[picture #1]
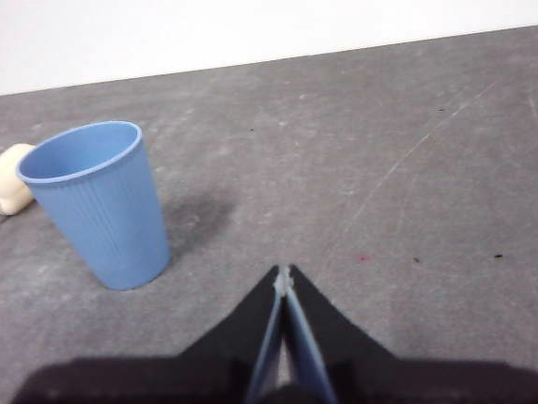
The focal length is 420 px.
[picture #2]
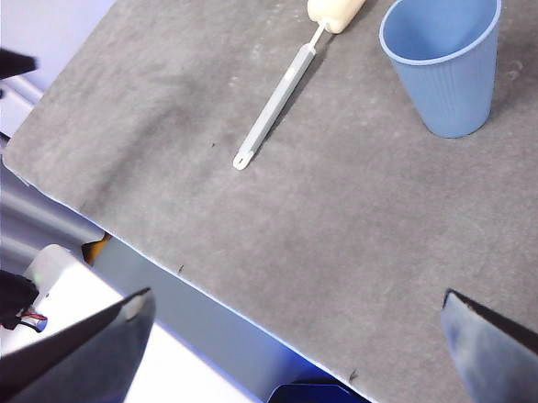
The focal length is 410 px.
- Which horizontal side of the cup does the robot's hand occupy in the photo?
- Left.
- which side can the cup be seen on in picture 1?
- Left.
